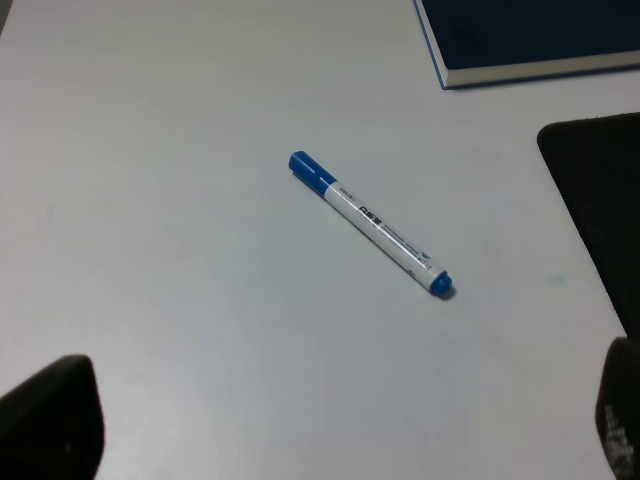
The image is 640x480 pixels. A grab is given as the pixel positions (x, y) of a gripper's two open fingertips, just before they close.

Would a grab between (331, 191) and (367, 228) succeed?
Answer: No

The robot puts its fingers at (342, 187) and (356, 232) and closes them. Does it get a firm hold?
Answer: No

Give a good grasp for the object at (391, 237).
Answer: [[345, 239], [385, 207]]

